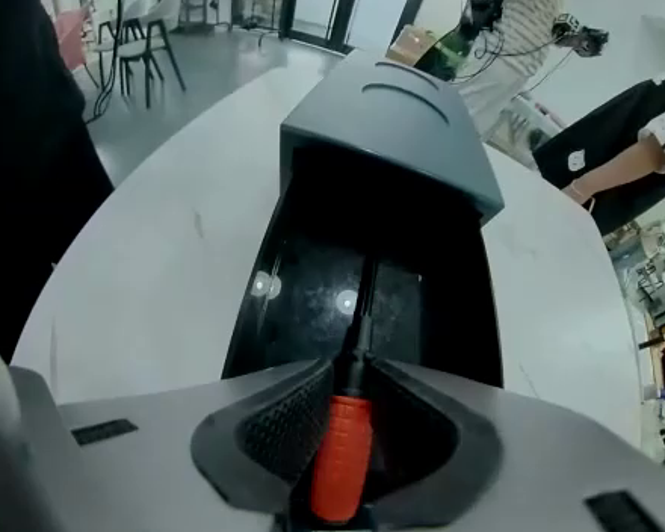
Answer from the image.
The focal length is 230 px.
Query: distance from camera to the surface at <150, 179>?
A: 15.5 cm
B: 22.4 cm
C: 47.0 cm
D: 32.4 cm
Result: B: 22.4 cm
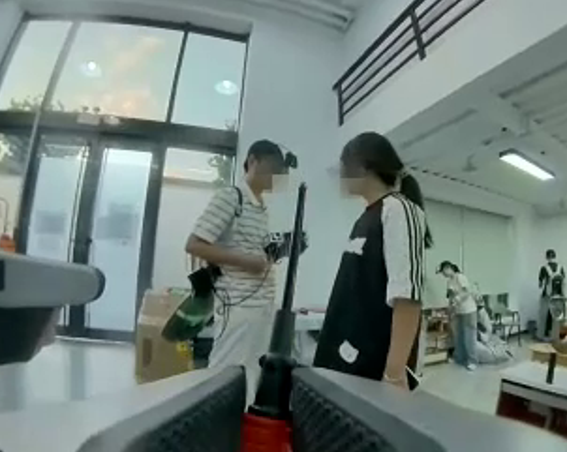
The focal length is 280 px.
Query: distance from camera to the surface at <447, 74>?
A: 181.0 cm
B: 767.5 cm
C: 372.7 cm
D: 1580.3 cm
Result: A: 181.0 cm
